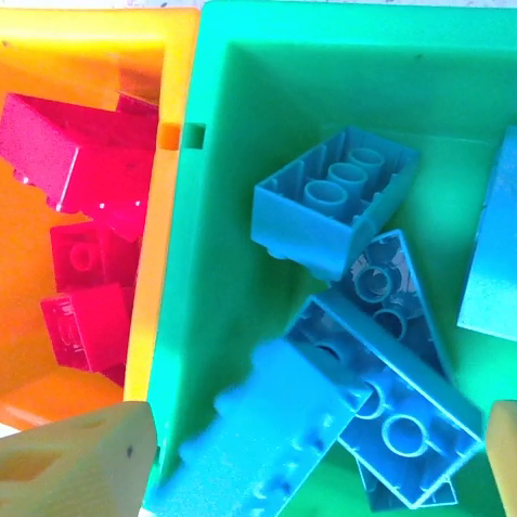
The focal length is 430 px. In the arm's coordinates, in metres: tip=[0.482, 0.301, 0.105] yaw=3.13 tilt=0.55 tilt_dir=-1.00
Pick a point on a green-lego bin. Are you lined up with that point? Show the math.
Green-lego bin: at (436, 80)
Going straight down, the gripper lands at: (335, 405)
Gap right in the picture ≈ 0.024 m
Gap up in the picture ≈ 0.081 m
Picture right, in the arm's axes = (cos(yaw), sin(yaw)) = (cos(3.13), sin(3.13)) = (-1.000, 0.012)
Picture up, in the arm's axes = (-sin(yaw), cos(yaw)) = (-0.012, -1.000)
Move = gap right × picture right + gap up × picture up = 0.024 × (-1.000, 0.012) + 0.081 × (-0.012, -1.000) = (-0.025, -0.081) m
Goal = tip + move = (0.482, 0.301) + (-0.025, -0.081) = (0.457, 0.220) m
Length of the move = √((-0.025)² + (-0.081)²) = 0.085 m
Lined up (within 0.02 m)? 0.085 ≥ 0.02, so no
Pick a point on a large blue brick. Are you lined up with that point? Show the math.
Large blue brick: at (280, 422)
Going straight down, the gripper lands at: (335, 405)
Gap right in the picture ≈ -0.014 m
Gap up in the picture ≈ -0.005 m
Picture right, in the arm's axes = (cos(yaw), sin(yaw)) = (cos(3.13), sin(3.13)) = (-1.000, 0.012)
Picture up, in the arm's axes = (-sin(yaw), cos(yaw)) = (-0.012, -1.000)
Move = gap right × picture right + gap up × picture up = -0.014 × (-1.000, 0.012) + (-0.005) × (-0.012, -1.000) = (0.014, 0.005) m
Goal = tip + move = (0.482, 0.301) + (0.014, 0.005) = (0.496, 0.306) m
Length of the move = √(0.014² + 0.005²) = 0.015 m
Lined up (within 0.02 m)? 0.015 < 0.02, so yes
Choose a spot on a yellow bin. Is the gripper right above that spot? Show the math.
Yellow bin: at (72, 56)
Going straight down, the gripper lands at: (335, 405)
Gap right in the picture ≈ -0.090 m
Gap up in the picture ≈ 0.103 m
Picture right, in the arm's axes = (cos(yaw), sin(yaw)) = (cos(3.13), sin(3.13)) = (-1.000, 0.012)
Picture up, in the arm's axes = (-sin(yaw), cos(yaw)) = (-0.012, -1.000)
Move = gap right × picture right + gap up × picture up = -0.090 × (-1.000, 0.012) + 0.103 × (-0.012, -1.000) = (0.089, -0.104) m
Goal = tip + move = (0.482, 0.301) + (0.089, -0.104) = (0.571, 0.197) m
Length of the move = √(0.089² + (-0.104)²) = 0.137 m
Lined up (within 0.02 m)? 0.137 ≥ 0.02, so no
